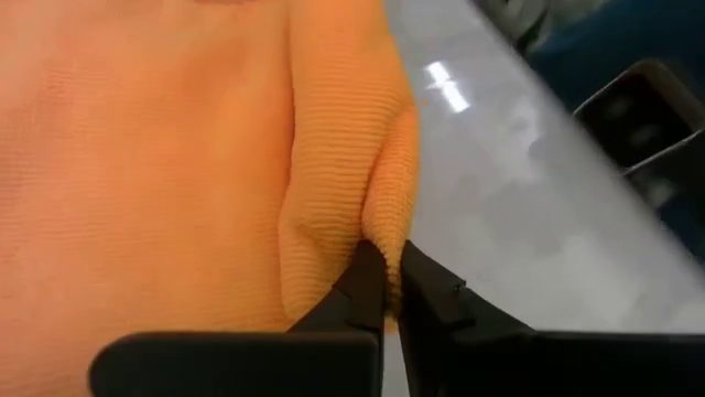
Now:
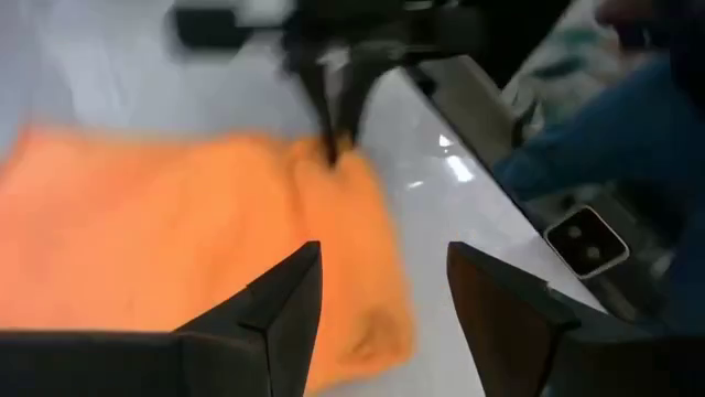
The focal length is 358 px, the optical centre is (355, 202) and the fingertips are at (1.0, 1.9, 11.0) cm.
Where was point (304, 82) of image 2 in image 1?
out of view
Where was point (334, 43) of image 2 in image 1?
out of view
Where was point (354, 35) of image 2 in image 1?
out of view
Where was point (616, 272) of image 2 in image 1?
[675, 163]
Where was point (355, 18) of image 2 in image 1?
out of view
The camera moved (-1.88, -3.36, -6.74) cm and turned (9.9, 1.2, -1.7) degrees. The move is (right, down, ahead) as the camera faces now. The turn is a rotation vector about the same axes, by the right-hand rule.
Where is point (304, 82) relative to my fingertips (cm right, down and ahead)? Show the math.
In image 1: out of view, so can't triangulate
Estimated depth ≈ 22.3 cm
Right of the camera = (x − centre x) × depth ÷ focal length = (304 − 355) × 22.3 ÷ 358 = -3.2 cm
Down from the camera = (y − centre y) × depth ÷ focal length = (82 − 202) × 22.3 ÷ 358 = -7.5 cm
Offset = (right, down, depth) − fingertips = (-3.2, -7.5, 22.3) − (1.0, 1.9, 11.0) = (-4.2, -9.4, 11.3) cm
Would the fingertips close on that exact spot? no
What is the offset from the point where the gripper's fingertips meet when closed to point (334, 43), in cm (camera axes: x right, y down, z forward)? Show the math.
In image 1: out of view, so can't triangulate
Estimated depth ≈ 21.5 cm
Right of the camera = (x − centre x) × depth ÷ focal length = (334 − 355) × 21.5 ÷ 358 = -1.3 cm
Down from the camera = (y − centre y) × depth ÷ focal length = (43 − 202) × 21.5 ÷ 358 = -9.5 cm
Offset = (right, down, depth) − fingertips = (-1.3, -9.5, 21.5) − (1.0, 1.9, 11.0) = (-2.3, -11.4, 10.5) cm
Would the fingertips close on that exact spot? no
